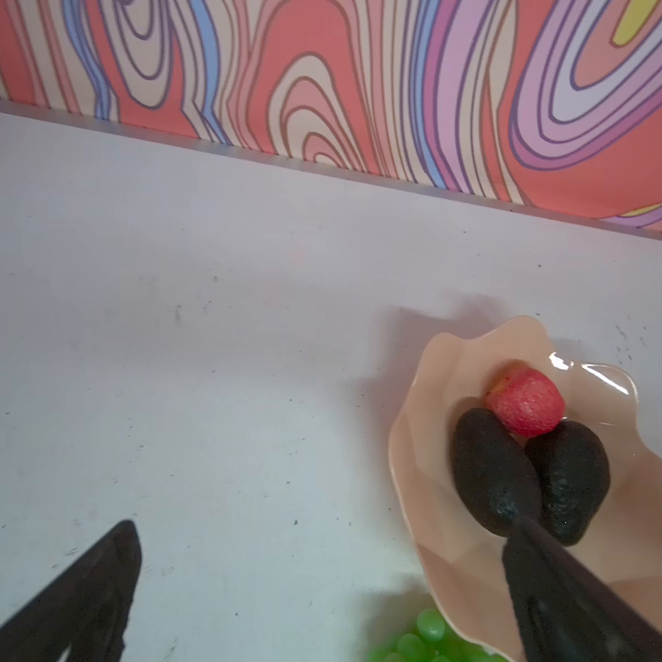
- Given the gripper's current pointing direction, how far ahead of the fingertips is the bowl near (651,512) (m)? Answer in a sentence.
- In the gripper's forward direction, the gap from the tips to the bowl near (651,512) measures 0.148 m.
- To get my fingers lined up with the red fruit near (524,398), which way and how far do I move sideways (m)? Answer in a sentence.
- To be in line with the red fruit near (524,398), the fingertips should slide 0.170 m right.
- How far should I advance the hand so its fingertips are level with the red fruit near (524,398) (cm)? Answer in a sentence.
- Depth-wise, along the approach, the red fruit near (524,398) lies in front of the fingers by 18.8 cm.
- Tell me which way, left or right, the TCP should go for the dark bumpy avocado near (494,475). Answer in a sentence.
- In this image, the dark bumpy avocado near (494,475) sits on the gripper's right.
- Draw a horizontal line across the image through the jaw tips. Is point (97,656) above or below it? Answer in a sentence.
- In the image, point (97,656) is below the jaw tips.
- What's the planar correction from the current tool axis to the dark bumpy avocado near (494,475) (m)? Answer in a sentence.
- In the end effector's frame, pointing the fingers straight at the dark bumpy avocado near (494,475) calls for a shift of 0.135 m right and 0.133 m down.
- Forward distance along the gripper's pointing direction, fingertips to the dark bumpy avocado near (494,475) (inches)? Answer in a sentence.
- For the fingertips to be even with the dark bumpy avocado near (494,475), the arm must advance 5.8 in.
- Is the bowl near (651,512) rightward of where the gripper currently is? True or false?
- True.
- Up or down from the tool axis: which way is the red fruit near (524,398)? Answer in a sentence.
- In the tool frame, pointing straight at the red fruit near (524,398) requires the gripper to move down.
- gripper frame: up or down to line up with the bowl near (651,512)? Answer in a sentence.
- In the end effector's frame, the vertical direction toward the bowl near (651,512) is down.
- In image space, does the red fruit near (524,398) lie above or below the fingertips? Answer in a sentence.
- In the frame, the red fruit near (524,398) is above the fingertips.
